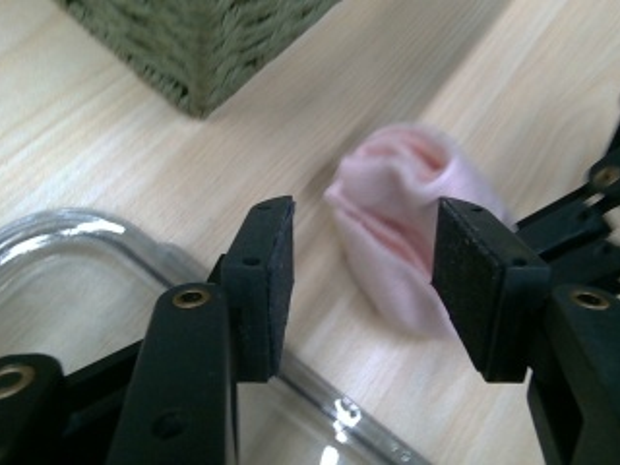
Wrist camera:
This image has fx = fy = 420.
[INFO] straight-line distance the spot at column 413, row 402 to the pink sock seen at column 402, row 227: 6 cm.
[INFO] straight-line distance the spot at column 489, row 343 to the spot at column 103, row 88: 15 cm.
[INFO] straight-line distance the spot at column 400, row 107 to the spot at column 305, row 258: 8 cm.
